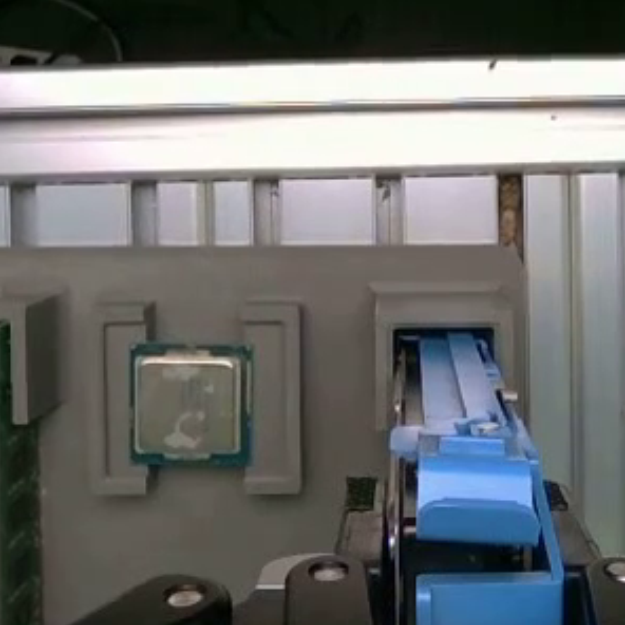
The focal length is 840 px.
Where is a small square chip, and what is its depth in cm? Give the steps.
Location: (193, 391)
Edge pixels: (134, 405), (250, 405)
Apparent size = 250 − 134 = 116 px
Actual size ≈ 3.5 cm
Distance from the camera = focal length × actual size / apparent size = 840 × 3.5 / 116 = 25.3 cm
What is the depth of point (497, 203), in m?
0.277
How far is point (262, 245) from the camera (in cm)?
26.8
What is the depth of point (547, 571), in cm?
11.7
